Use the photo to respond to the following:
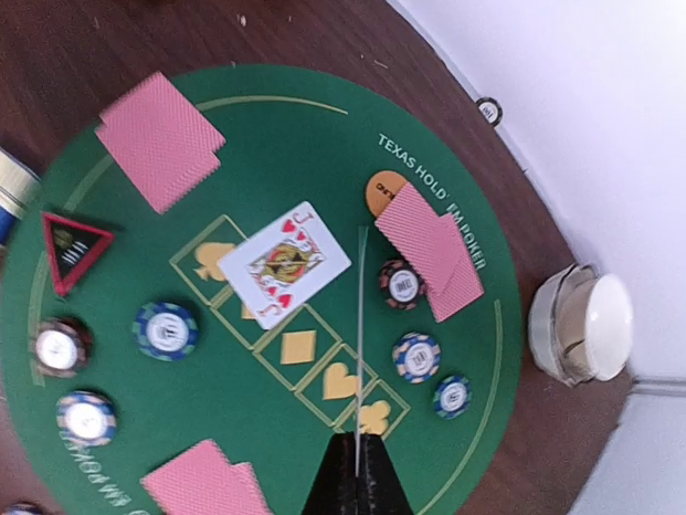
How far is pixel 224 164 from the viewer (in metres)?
0.276

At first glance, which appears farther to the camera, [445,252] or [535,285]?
[535,285]

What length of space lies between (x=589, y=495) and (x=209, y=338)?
0.630m

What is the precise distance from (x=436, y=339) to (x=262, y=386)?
16.1 cm

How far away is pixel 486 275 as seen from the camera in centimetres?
36.3

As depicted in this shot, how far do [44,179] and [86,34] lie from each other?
0.463ft

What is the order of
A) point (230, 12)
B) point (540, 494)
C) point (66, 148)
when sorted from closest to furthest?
1. point (66, 148)
2. point (230, 12)
3. point (540, 494)

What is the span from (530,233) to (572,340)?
136 mm

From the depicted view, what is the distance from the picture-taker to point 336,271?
301 mm

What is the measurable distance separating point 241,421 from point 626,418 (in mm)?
653

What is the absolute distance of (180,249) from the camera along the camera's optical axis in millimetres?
257

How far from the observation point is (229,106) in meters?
0.283

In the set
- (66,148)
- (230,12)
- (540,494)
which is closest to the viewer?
(66,148)

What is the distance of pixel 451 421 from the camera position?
12.81 inches

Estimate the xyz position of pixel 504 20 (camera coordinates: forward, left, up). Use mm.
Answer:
(325, -175, 257)

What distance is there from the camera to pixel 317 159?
0.307 metres

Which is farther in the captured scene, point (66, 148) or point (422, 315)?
point (422, 315)

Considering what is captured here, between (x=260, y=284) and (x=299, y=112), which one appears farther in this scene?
(x=299, y=112)

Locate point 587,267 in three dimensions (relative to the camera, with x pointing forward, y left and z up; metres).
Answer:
(0.372, -0.283, -0.013)

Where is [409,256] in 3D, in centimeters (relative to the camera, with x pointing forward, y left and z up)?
(31.3, -5.6, 0.0)

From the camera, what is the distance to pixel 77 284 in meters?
0.223

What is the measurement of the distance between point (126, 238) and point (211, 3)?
9.27 inches

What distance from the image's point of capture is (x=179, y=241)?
0.257 m
